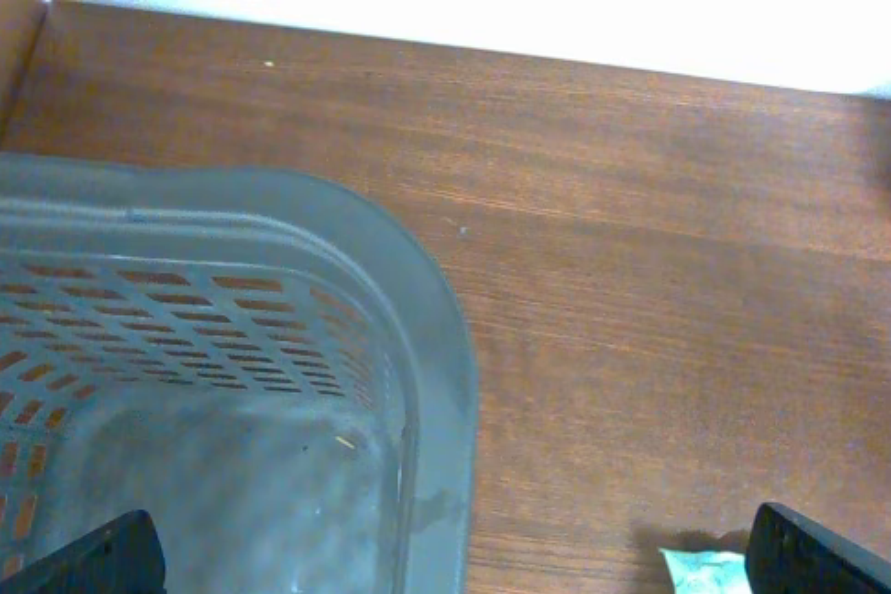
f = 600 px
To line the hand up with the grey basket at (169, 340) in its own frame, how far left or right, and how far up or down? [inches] It's 5.9 inches to the left and 2.7 inches down in the gripper's frame.
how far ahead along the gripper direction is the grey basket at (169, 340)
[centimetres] 20.4 centimetres along the approach axis.
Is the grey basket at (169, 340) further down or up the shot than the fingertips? The grey basket at (169, 340) is further up in the shot.
